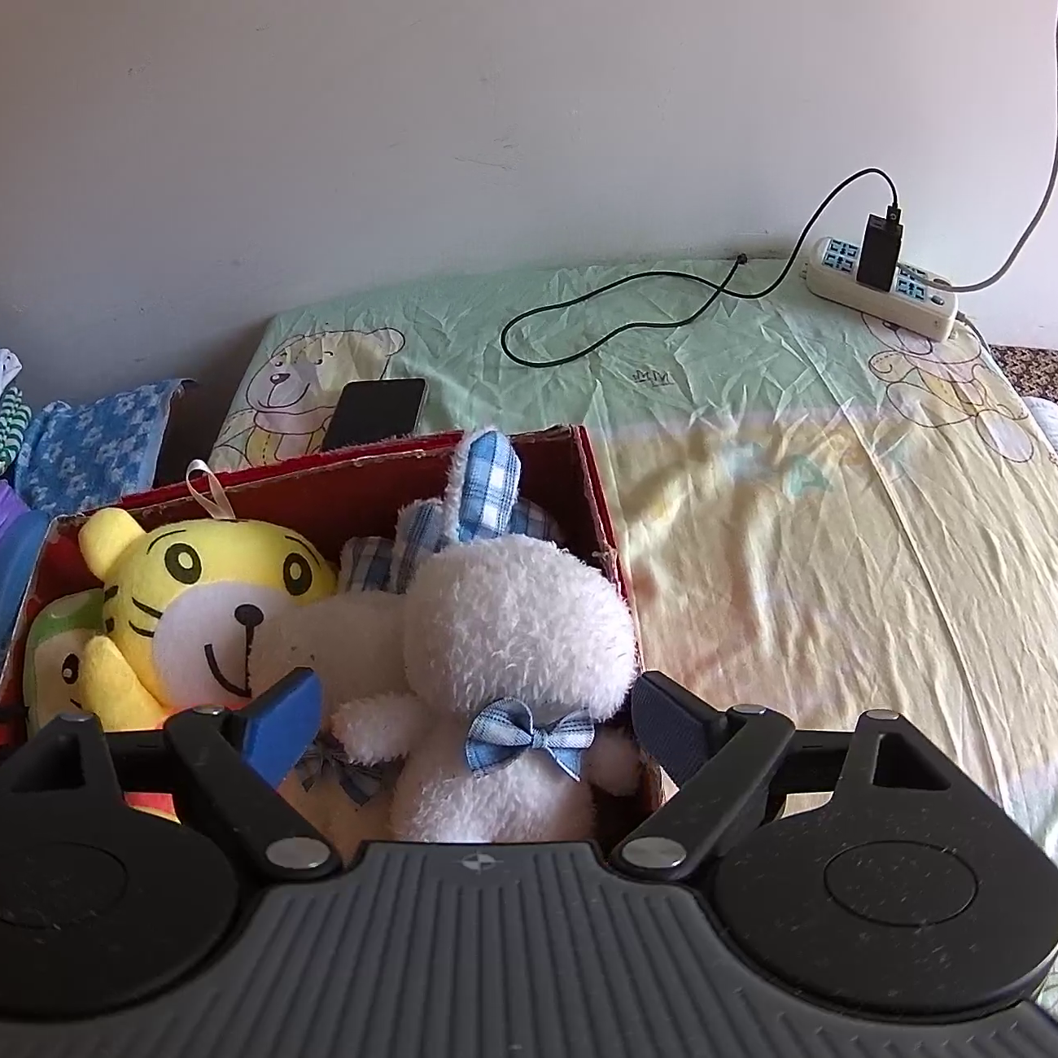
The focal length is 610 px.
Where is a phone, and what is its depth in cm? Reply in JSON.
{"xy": [380, 409], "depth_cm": 47.1}
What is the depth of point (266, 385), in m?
0.539
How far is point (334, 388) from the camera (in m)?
0.515
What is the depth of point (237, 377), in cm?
69.9
